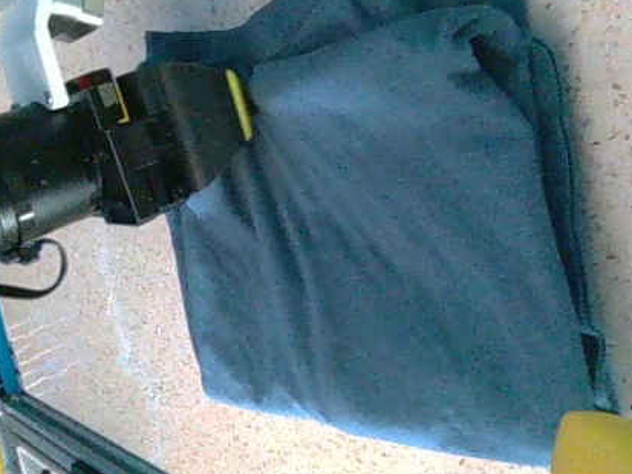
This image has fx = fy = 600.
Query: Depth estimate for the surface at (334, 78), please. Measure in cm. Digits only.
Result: 24.8
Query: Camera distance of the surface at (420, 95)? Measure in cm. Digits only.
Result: 22.8
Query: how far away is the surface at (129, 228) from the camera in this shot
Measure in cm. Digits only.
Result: 43.9
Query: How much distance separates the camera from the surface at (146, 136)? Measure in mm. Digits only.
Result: 249
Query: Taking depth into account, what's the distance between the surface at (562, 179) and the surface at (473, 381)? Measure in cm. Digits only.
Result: 8.7
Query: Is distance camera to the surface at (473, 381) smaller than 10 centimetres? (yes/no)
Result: no
